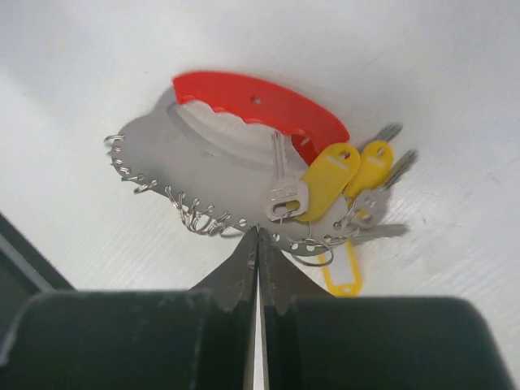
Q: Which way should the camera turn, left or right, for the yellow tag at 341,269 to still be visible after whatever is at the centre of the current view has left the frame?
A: Right
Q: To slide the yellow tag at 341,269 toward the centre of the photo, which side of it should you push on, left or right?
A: Right
